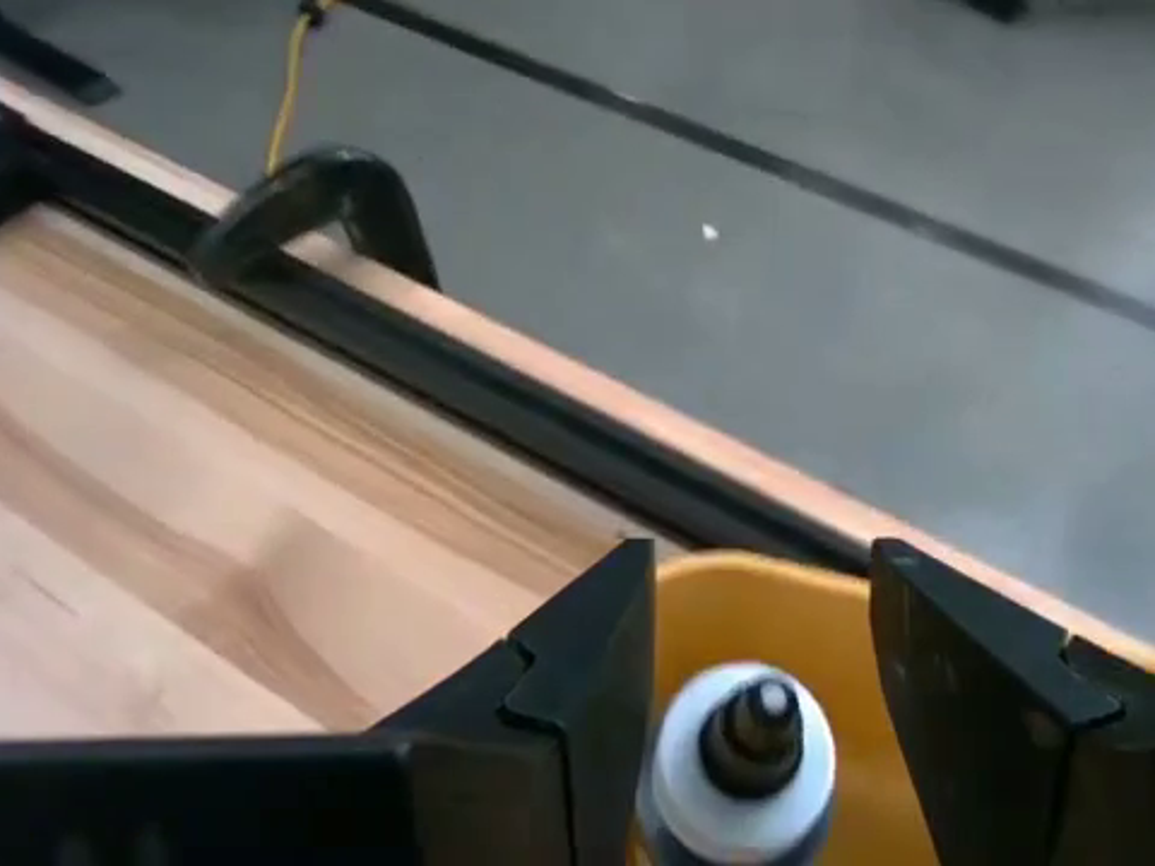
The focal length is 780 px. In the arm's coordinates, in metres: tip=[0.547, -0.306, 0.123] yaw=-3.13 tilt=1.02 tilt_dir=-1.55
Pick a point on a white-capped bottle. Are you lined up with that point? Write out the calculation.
White-capped bottle: at (739, 751)
Where the gripper would land, going straight down: (742, 785)
Error right in the picture ≈ -0.004 m
Error up in the picture ≈ -0.023 m, after correcting for the viewing angle (in raw pixels, the point is above the landing spot)
Picture right, in the arm's axes = (cos(yaw), sin(yaw)) = (cos(-3.13), sin(-3.13)) = (-1.000, -0.012)
Picture up, in the arm's axes = (-sin(yaw), cos(yaw)) = (0.012, -1.000)
Move = error right × picture right + error up × picture up = -0.004 × (-1.000, -0.012) + (-0.023) × (0.012, -1.000) = (0.004, 0.023) m
Target = tip + move = (0.547, -0.306) + (0.004, 0.023) = (0.551, -0.283) m
Length of the move = √(0.004² + 0.023²) = 0.023 m
Lined up (within 0.02 m)? 0.023 ≥ 0.02, so no
